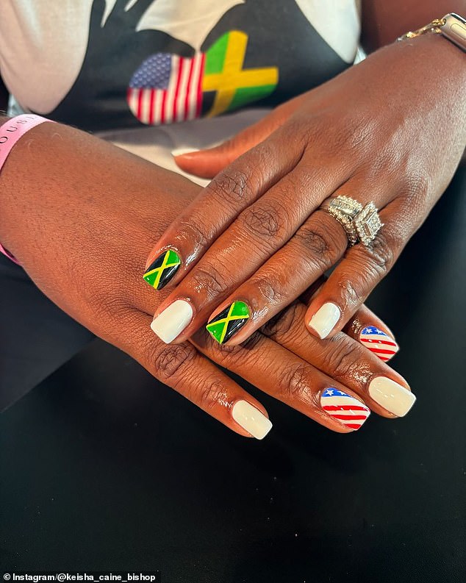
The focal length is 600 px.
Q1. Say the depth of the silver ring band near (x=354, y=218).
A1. The camera is 8.5 in from the silver ring band near (x=354, y=218).

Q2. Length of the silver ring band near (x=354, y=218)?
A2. Around 0.9 in long.

